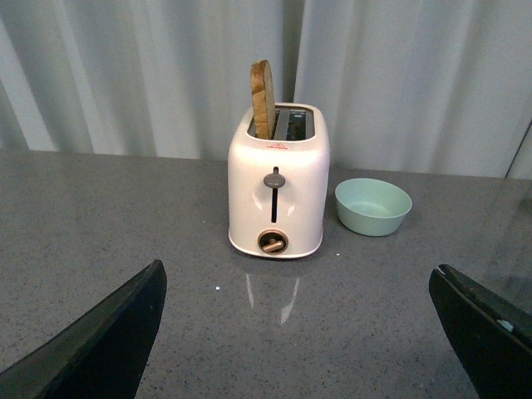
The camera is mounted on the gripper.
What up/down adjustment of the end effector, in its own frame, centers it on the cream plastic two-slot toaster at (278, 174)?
8.6 cm down
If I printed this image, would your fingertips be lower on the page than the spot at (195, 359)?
No
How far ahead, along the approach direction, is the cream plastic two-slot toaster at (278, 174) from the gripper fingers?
Approximately 25.5 cm
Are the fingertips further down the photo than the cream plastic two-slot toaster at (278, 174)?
Yes
